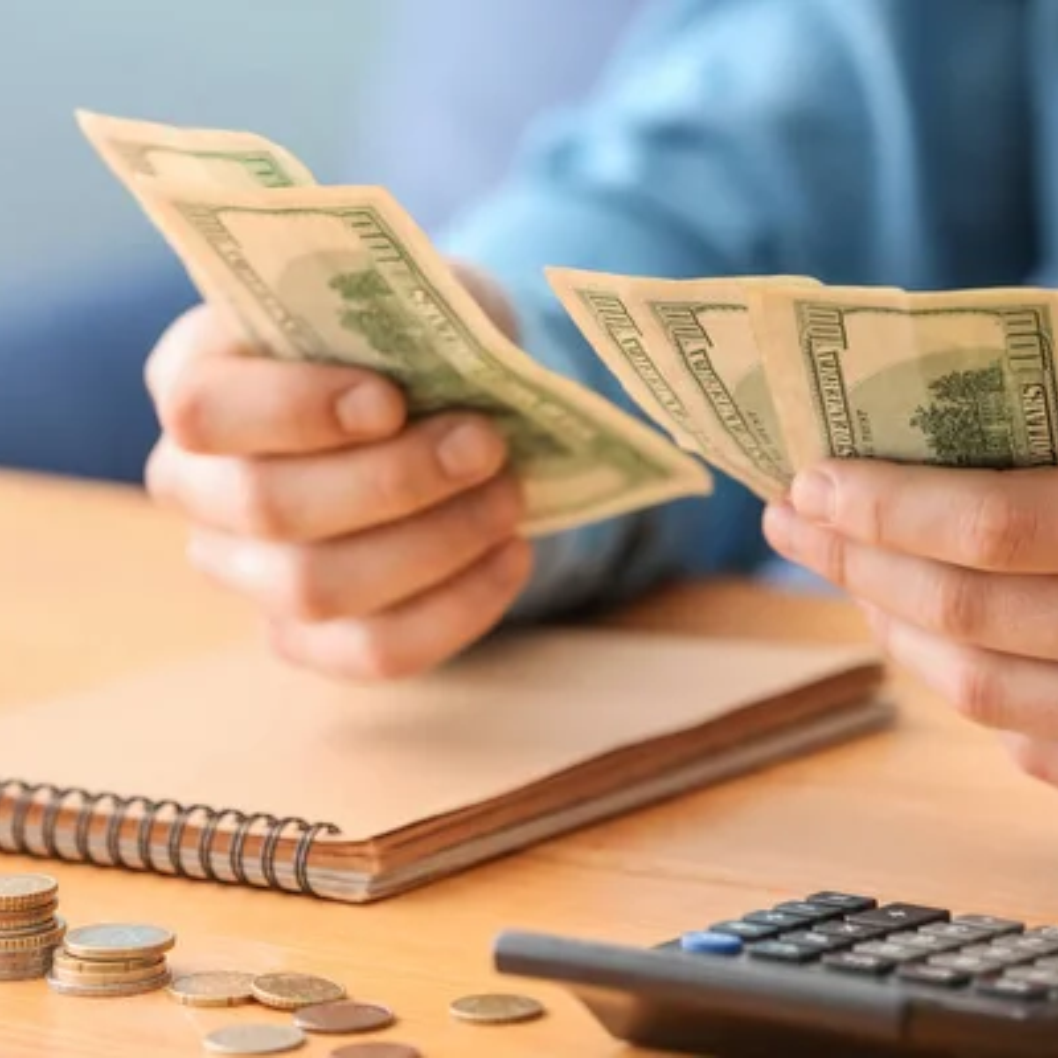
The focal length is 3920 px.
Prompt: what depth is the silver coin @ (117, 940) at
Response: 774 mm.

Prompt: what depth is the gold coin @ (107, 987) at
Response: 761 mm.

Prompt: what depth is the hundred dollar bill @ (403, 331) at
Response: 896 mm.

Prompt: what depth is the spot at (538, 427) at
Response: 939 mm.

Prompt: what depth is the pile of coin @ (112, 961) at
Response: 765 mm.

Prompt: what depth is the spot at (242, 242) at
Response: 886 mm.

